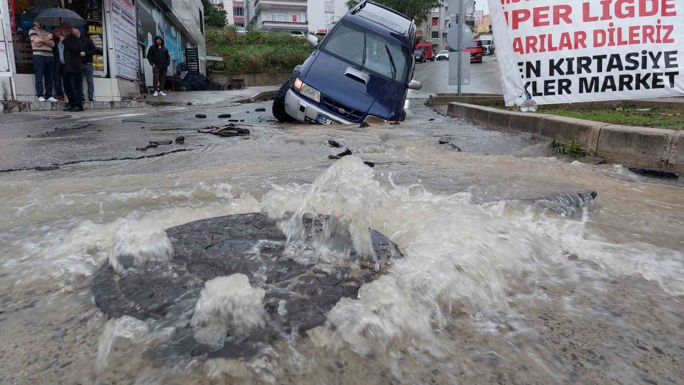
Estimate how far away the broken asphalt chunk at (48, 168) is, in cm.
397.7
